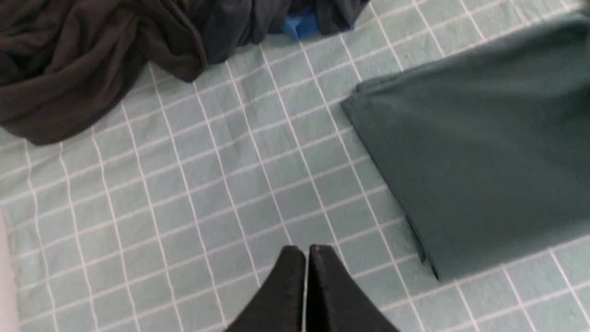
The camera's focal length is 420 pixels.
Tell me which of point column 456, row 269 and point column 183, row 127 sits nearer to the lens.
Options: point column 456, row 269 | point column 183, row 127
point column 456, row 269
How much distance separates the camera from point column 197, row 231?
Options: 467 mm | 659 mm
467 mm
I'd like the distance from the camera to point column 43, row 115.
Options: 85 mm | 152 mm | 272 mm | 488 mm
488 mm
Please report the distance between the lens and point column 133, row 66.
Options: 510 mm | 229 mm | 760 mm | 342 mm
510 mm
Need depth of point column 341, row 70 from the camera.
Options: 477 mm | 797 mm | 171 mm | 286 mm
477 mm
If I'm looking through this camera, how far away is point column 317, row 16?
Options: 475 mm | 304 mm | 1159 mm | 742 mm
475 mm
